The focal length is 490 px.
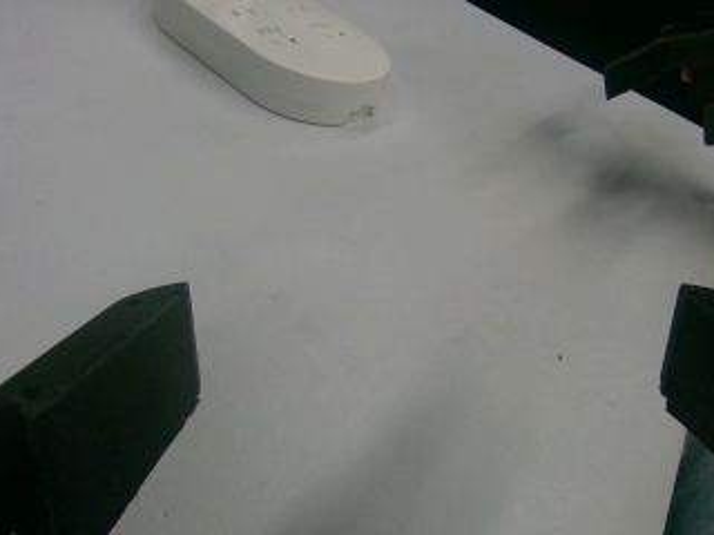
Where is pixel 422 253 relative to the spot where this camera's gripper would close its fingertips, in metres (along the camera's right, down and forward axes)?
(0.017, -0.015, 0.130)

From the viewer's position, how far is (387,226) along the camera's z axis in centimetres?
25.0

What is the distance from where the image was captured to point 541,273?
0.26 metres

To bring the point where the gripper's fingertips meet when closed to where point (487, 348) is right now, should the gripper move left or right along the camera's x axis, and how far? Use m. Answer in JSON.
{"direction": "right", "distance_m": 0.042}

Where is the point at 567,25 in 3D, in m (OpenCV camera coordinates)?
(0.271, -0.311, 0.604)

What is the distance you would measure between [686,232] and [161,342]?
1.207ft

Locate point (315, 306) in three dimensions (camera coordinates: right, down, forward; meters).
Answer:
(-0.017, 0.016, 0.202)

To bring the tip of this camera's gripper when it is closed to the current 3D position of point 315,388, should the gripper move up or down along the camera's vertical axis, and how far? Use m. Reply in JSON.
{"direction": "down", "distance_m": 0.036}

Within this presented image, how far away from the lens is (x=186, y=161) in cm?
24.3

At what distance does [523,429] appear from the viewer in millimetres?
186

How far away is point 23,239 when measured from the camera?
18.9 centimetres

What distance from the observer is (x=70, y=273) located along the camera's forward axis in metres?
0.18

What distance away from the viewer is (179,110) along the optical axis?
0.889 ft

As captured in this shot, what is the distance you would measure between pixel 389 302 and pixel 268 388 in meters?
0.07

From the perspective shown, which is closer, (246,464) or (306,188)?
(246,464)

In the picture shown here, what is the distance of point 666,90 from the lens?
54.0 centimetres

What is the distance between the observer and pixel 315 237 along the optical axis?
0.23m

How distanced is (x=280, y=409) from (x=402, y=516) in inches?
2.10

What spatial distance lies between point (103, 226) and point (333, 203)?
0.342ft

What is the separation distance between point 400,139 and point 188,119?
5.02 inches

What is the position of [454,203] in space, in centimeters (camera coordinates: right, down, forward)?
(5.7, -3.7, 27.9)

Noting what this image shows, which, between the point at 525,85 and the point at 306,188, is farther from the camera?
the point at 525,85

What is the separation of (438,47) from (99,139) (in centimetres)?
31.9

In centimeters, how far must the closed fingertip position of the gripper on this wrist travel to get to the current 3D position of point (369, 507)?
8.0

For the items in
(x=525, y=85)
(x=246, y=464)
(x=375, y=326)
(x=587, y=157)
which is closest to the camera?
(x=246, y=464)

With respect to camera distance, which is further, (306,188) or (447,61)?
(447,61)

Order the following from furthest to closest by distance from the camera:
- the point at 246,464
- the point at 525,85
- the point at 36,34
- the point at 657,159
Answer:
1. the point at 525,85
2. the point at 657,159
3. the point at 36,34
4. the point at 246,464
